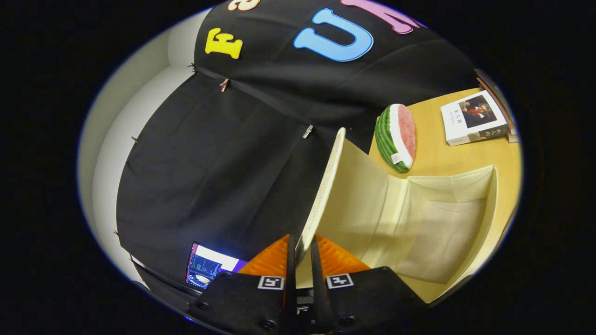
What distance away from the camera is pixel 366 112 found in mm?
717

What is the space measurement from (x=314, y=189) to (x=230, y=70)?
99.7 centimetres

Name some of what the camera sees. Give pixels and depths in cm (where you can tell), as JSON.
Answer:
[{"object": "table", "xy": [437, 158]}, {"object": "watermelon-slice toy", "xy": [396, 137], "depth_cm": 41.0}, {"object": "book", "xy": [474, 118]}, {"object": "storage box", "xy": [442, 228]}, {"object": "lit screen", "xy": [205, 267], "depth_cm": 48.6}]

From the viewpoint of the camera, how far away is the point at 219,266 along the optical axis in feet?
1.704

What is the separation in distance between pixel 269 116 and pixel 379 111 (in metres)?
0.617

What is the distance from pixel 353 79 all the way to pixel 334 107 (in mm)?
223

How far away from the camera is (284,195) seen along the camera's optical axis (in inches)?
32.56

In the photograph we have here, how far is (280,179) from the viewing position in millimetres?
824

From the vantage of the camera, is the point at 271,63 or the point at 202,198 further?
the point at 202,198

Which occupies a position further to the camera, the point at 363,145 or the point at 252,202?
the point at 363,145

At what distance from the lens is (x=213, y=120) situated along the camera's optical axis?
2.375ft

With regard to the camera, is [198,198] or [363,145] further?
[363,145]

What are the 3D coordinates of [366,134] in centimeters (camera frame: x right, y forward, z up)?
(38.7, 84.2, 27.4)

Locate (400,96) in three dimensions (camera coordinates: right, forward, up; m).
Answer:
(0.464, 0.522, 0.423)

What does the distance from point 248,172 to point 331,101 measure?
2.056 feet

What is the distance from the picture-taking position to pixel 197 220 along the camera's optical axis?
0.675 metres

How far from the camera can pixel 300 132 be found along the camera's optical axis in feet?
2.838

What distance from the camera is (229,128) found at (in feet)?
2.467
